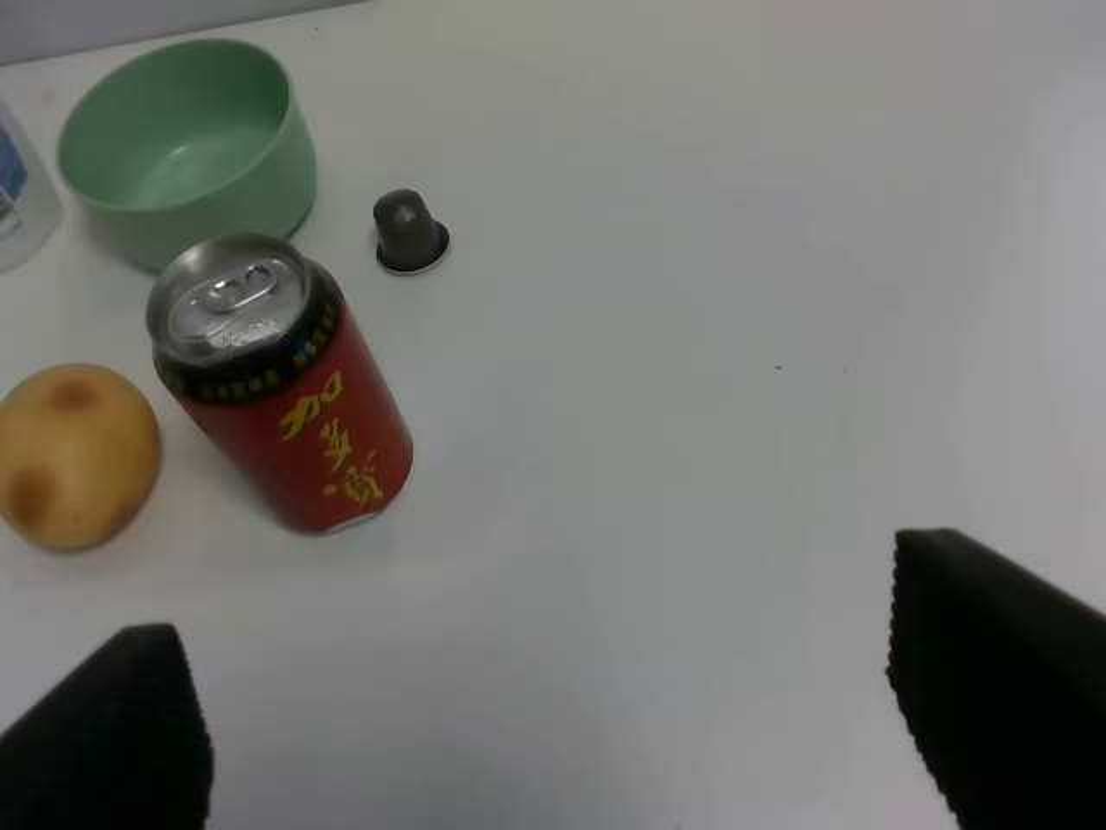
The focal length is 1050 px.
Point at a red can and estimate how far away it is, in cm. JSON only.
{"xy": [291, 389], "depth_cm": 34.5}
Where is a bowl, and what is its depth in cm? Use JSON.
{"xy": [187, 154], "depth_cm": 56.1}
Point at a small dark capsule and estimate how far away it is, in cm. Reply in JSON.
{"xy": [412, 230], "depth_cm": 48.9}
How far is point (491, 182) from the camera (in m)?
0.530
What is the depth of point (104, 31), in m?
0.630
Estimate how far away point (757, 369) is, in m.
0.439
